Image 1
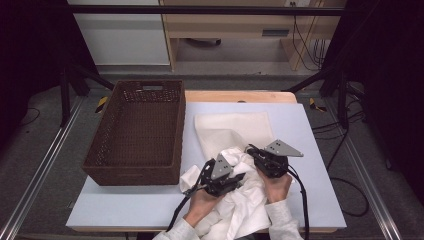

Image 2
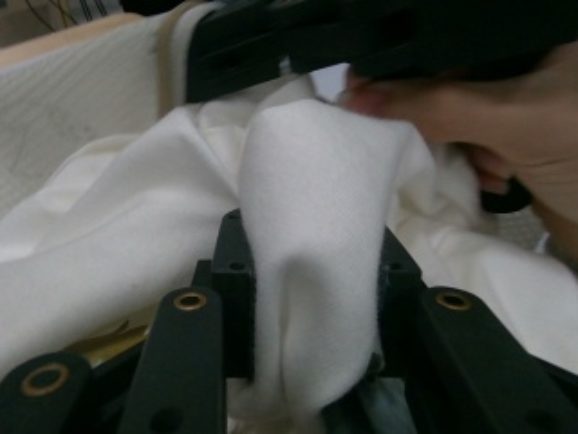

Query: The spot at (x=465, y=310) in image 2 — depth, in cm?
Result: 7.2
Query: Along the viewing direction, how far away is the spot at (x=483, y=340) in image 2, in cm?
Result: 6.5
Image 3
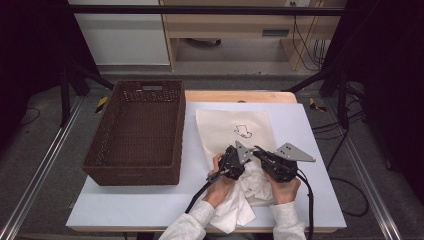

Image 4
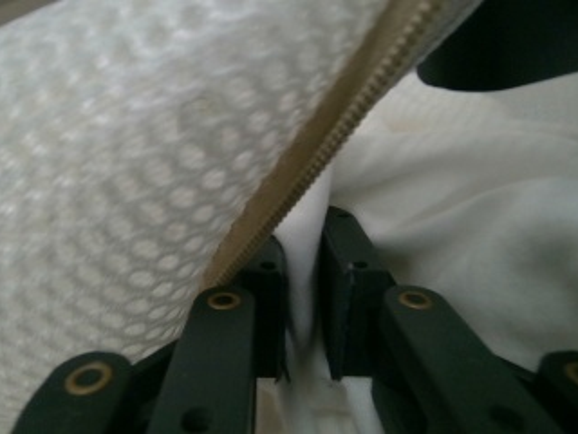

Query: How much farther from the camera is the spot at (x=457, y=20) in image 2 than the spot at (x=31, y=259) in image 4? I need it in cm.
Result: 2.7
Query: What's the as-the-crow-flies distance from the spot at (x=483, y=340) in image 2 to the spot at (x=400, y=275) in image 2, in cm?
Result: 1.8
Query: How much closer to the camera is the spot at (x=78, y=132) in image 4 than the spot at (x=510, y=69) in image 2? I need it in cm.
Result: 5.3
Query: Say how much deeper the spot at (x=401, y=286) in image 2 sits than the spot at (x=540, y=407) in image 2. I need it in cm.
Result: 2.5
